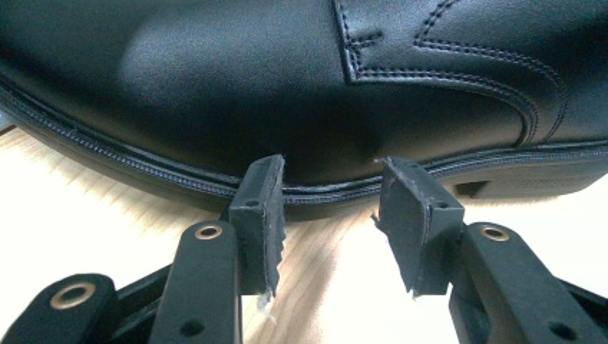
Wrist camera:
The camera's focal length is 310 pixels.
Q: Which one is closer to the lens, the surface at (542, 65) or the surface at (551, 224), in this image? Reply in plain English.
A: Of the surface at (542, 65) and the surface at (551, 224), the shallower in depth is the surface at (542, 65).
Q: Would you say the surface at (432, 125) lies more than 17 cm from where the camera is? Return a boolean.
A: false
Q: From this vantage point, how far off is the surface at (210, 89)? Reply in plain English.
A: The surface at (210, 89) sits 9.5 cm from the camera.
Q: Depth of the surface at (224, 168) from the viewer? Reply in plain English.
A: The surface at (224, 168) is at a depth of 10.5 cm.
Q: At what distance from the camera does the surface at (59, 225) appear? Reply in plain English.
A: The camera sees the surface at (59, 225) at a depth of 12.1 cm.
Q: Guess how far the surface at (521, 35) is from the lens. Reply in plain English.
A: The surface at (521, 35) appears at a camera distance of 10.1 cm.
